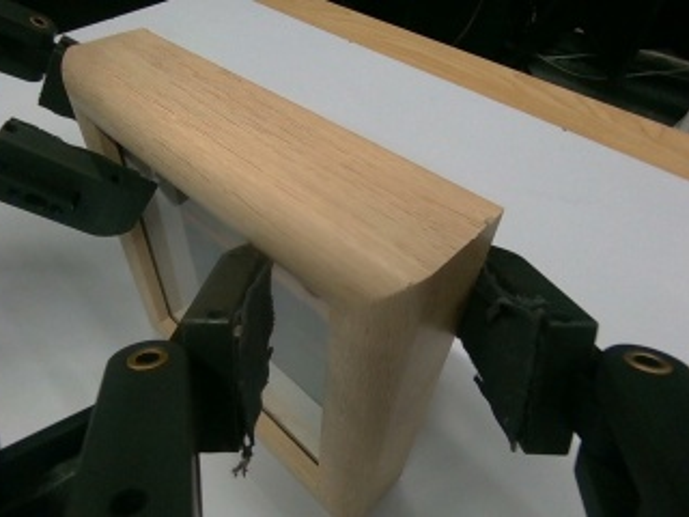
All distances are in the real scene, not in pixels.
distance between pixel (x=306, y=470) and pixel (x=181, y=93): 12.2 centimetres
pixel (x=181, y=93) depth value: 10.4 centimetres
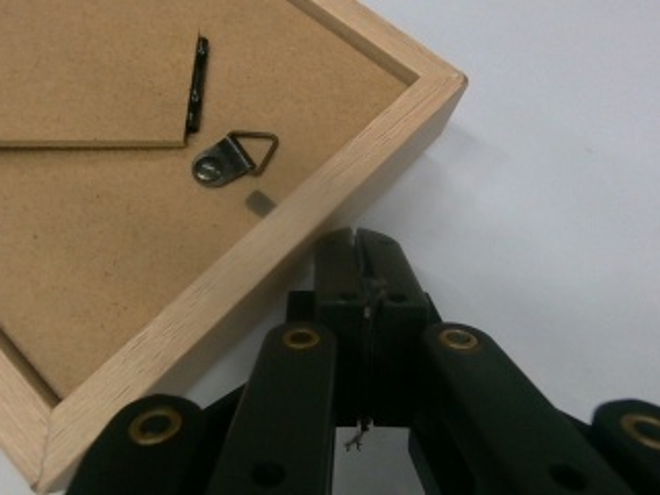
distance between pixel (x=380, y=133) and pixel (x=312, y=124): 2.4 centimetres
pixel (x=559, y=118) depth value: 19.0 centimetres
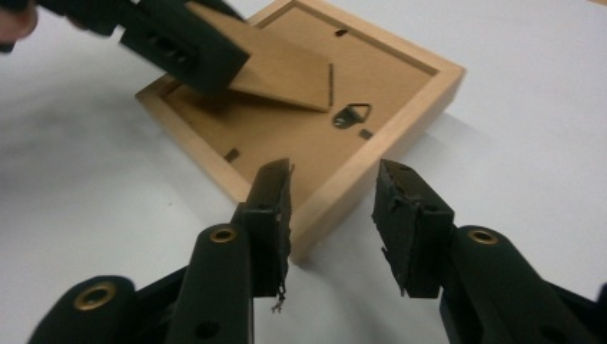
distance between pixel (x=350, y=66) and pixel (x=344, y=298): 11.5 centimetres
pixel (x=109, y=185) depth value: 16.6 centimetres
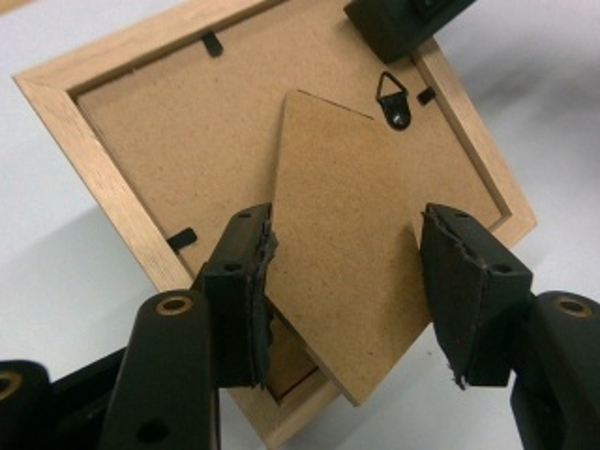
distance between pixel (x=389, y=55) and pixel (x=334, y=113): 3.9 centimetres
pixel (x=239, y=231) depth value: 8.5 centimetres
